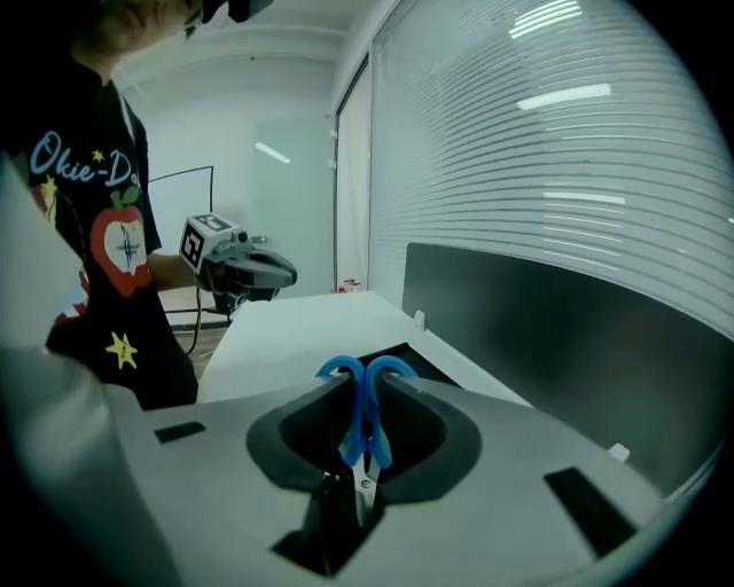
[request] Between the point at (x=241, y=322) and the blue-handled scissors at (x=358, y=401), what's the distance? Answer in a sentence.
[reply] The point at (x=241, y=322) and the blue-handled scissors at (x=358, y=401) are 22.6in apart.
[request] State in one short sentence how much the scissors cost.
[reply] I can't tell the price of the scissors from the photo.
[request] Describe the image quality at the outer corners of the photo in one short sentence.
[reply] The corners are dark because of the wide fisheye view.
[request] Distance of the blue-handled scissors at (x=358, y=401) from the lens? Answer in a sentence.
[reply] Relative to the camera, the blue-handled scissors at (x=358, y=401) sits at a depth of 4.1in.
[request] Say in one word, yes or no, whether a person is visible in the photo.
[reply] Yes
